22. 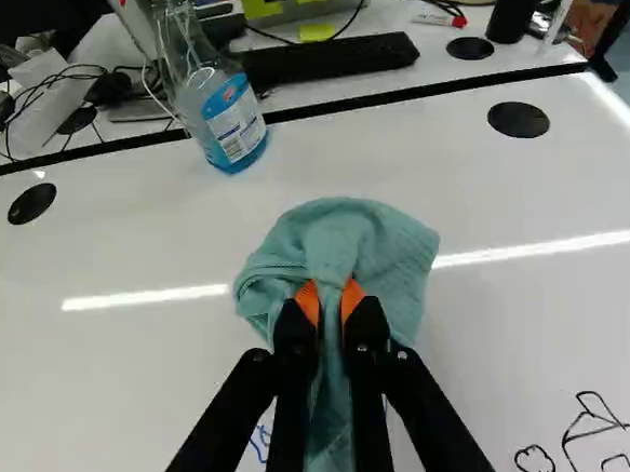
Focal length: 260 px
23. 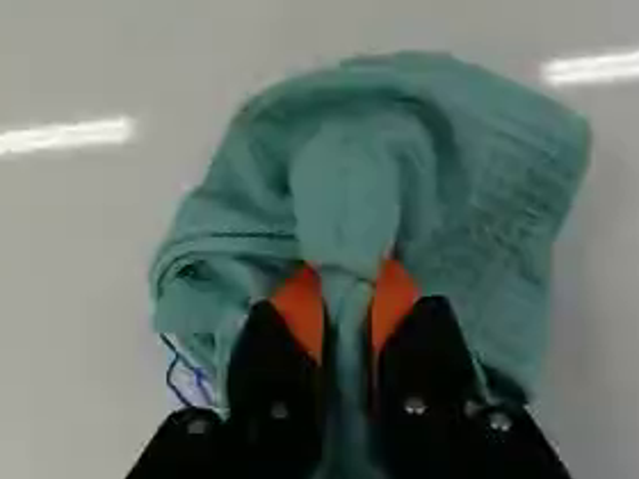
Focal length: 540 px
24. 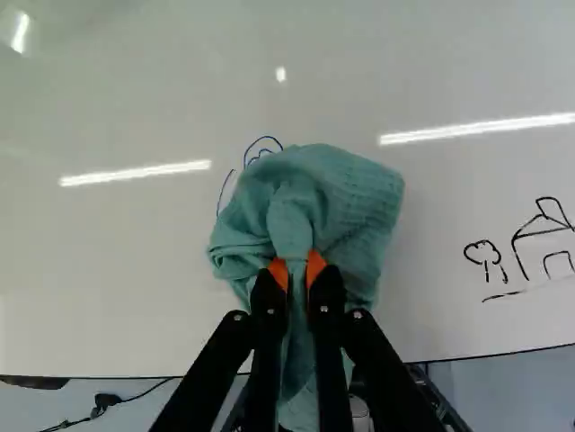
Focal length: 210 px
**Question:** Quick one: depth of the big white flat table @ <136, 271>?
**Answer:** 23.3 cm.

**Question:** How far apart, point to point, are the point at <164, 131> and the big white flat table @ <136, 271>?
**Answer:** 16.0 cm.

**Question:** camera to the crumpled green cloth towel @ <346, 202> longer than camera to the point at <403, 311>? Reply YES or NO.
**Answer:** NO.

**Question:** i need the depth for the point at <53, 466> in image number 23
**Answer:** 25.1 cm.

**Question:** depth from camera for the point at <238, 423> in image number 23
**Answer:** 11.7 cm.

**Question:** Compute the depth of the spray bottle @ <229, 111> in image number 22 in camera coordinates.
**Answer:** 36.2 cm.

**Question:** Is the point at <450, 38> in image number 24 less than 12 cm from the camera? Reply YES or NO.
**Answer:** NO.

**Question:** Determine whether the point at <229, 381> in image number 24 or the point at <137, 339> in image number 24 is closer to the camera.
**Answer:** The point at <229, 381> in image number 24.

